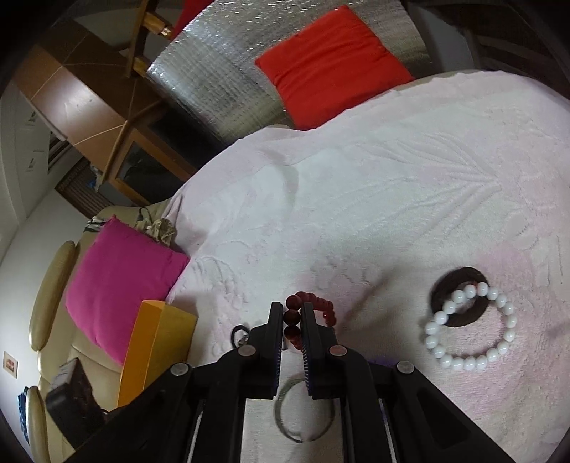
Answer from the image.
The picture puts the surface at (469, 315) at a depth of 10.9cm.
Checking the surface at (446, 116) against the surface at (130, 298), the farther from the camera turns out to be the surface at (130, 298).
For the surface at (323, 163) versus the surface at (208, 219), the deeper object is the surface at (208, 219).
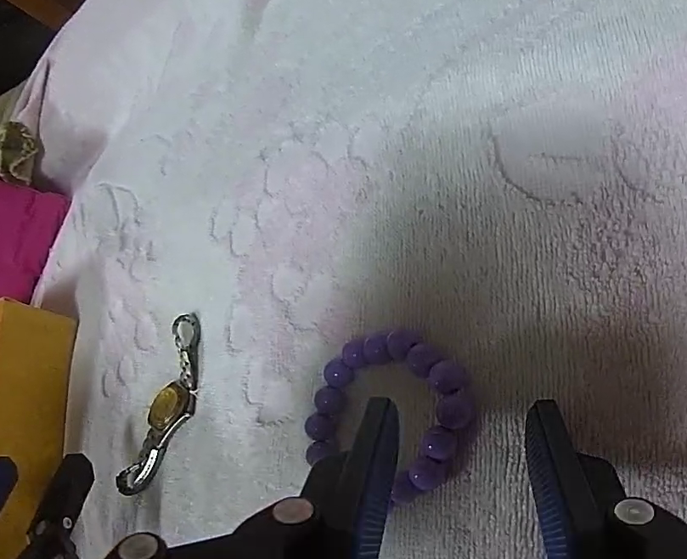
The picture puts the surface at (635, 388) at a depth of 10.6cm.
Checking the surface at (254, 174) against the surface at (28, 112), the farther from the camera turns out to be the surface at (28, 112).
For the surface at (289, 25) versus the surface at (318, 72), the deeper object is the surface at (289, 25).
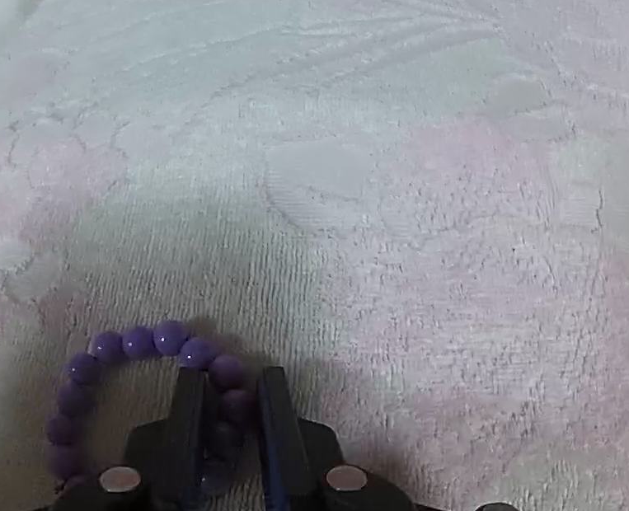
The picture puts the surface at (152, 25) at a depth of 22.4cm.
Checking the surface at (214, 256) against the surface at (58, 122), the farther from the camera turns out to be the surface at (58, 122).
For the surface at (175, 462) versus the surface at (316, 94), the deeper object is the surface at (316, 94).
